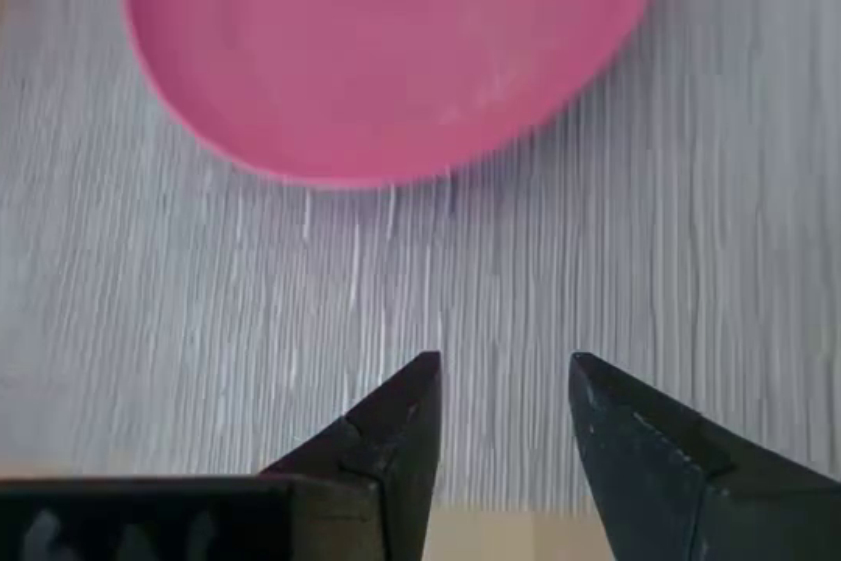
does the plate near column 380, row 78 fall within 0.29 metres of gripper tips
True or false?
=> true
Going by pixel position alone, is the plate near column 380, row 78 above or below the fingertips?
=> above
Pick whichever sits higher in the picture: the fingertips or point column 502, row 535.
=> the fingertips
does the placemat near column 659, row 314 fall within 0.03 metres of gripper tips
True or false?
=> false
